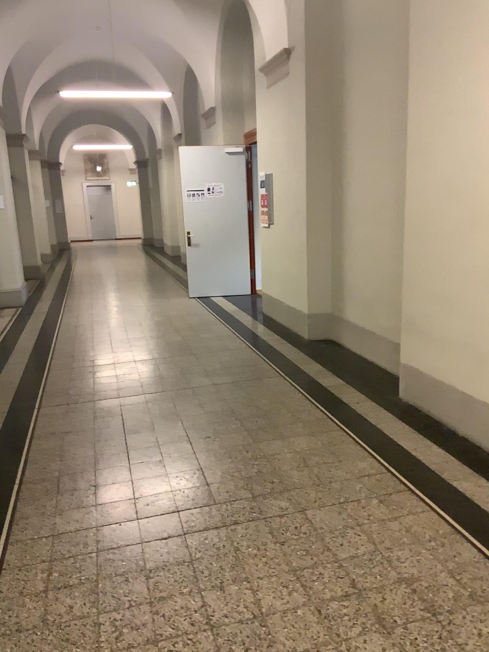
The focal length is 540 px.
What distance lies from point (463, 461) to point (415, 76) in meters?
2.48

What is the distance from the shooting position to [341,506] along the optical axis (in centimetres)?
272

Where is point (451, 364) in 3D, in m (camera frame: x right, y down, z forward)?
(1.35, 0.30, 3.51)

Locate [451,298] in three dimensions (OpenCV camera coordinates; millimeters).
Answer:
(1321, -133, 3439)

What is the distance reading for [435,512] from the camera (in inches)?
104

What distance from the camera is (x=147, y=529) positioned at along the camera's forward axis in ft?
8.47

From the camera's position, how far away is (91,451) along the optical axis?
343 centimetres

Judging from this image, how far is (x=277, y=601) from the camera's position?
2.11 m

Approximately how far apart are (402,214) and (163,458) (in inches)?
101

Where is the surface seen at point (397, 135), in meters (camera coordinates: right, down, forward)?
(1.24, -1.48, 4.36)

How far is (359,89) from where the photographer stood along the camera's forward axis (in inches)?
188

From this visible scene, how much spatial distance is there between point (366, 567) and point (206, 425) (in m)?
1.71

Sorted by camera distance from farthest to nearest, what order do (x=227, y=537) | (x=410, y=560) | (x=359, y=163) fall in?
(x=359, y=163) → (x=227, y=537) → (x=410, y=560)

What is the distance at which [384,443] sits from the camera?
3379 mm

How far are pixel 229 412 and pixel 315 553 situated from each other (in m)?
1.68

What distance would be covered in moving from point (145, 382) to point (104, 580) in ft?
8.24

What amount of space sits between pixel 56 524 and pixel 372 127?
3.90m

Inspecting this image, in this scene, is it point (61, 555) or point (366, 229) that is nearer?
point (61, 555)

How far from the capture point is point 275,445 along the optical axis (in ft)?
11.2

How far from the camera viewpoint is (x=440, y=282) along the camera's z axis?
353 centimetres

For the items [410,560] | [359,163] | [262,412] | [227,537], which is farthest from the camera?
[359,163]

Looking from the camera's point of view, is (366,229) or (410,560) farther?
(366,229)
